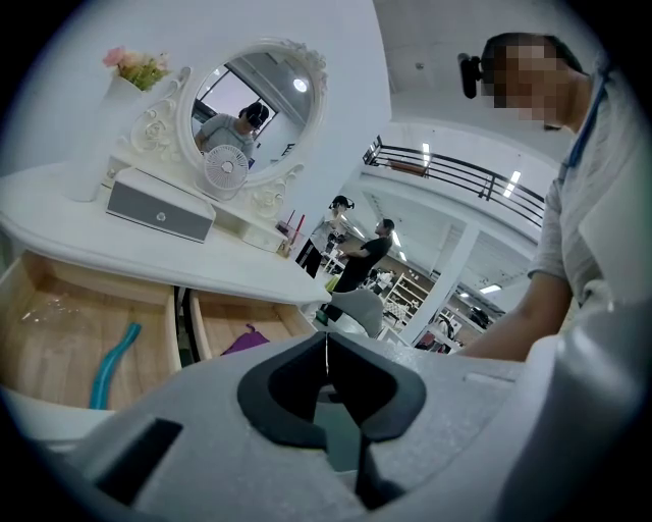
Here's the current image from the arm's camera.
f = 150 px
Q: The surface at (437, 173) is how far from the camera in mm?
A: 2594
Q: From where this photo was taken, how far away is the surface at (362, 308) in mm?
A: 1187
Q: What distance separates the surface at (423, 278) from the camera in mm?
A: 4400
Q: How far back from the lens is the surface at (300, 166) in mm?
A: 658
